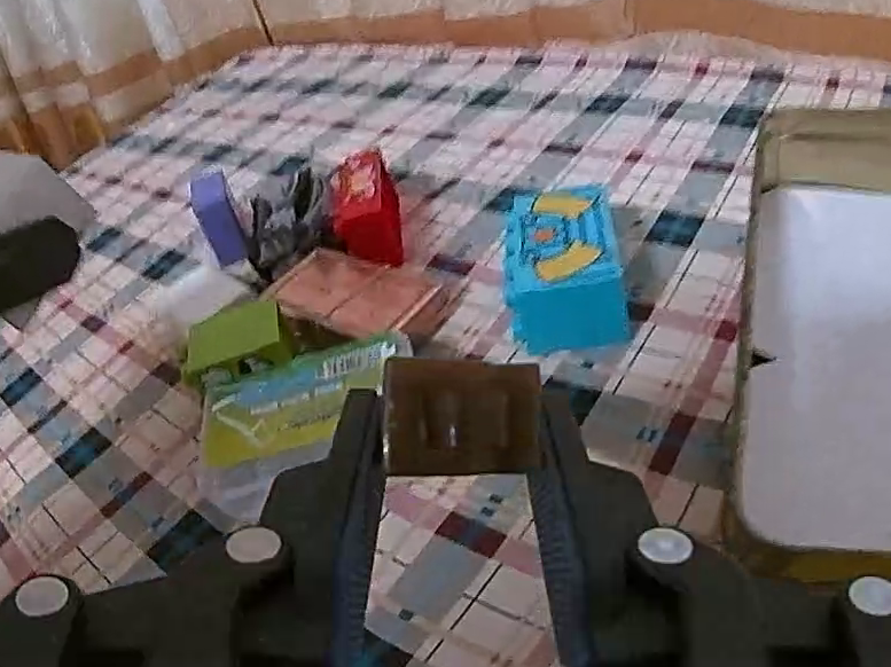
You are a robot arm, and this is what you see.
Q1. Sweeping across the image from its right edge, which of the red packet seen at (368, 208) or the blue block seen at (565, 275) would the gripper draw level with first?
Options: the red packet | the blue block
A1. the blue block

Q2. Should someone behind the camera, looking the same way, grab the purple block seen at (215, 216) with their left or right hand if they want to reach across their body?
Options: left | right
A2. right

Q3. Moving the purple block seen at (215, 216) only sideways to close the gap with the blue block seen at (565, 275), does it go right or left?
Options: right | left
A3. right

